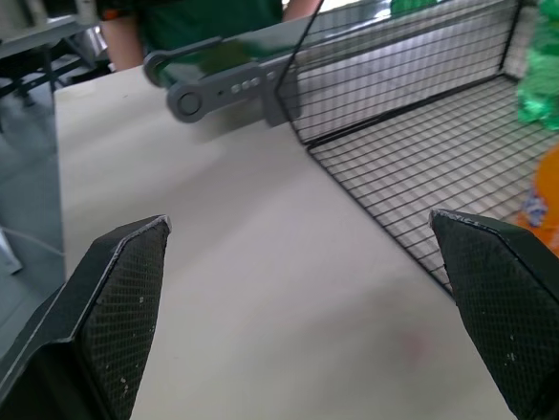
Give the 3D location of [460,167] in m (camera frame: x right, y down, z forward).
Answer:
(0.156, -0.036, 0.326)

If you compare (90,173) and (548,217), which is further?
(90,173)

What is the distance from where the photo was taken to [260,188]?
13.23 inches

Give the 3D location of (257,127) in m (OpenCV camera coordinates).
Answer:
(-0.024, -0.089, 0.407)

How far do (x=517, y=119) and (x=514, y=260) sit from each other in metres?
0.370

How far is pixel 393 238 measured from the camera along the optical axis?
0.278 meters

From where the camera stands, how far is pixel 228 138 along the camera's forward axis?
1.316ft

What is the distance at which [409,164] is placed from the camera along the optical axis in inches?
13.25

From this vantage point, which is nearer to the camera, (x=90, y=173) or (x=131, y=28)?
(x=90, y=173)

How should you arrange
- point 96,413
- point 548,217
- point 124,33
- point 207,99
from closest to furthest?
point 96,413 → point 548,217 → point 207,99 → point 124,33

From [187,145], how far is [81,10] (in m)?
0.182

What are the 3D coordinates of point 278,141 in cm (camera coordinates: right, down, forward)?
(-0.1, -7.1, 38.5)

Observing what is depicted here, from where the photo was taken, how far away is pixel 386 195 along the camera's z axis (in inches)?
12.20

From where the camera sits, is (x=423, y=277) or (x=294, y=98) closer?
(x=423, y=277)

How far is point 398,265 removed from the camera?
26.0 centimetres

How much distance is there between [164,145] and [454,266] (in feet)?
1.208

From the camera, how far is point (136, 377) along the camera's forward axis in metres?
0.073

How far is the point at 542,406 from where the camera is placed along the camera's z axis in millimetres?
65

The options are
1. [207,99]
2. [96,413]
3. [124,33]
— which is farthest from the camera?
[124,33]

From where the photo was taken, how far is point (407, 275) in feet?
0.831

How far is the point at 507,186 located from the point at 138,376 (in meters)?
0.319

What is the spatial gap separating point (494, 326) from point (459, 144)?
0.312m

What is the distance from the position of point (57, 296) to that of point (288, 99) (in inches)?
14.34
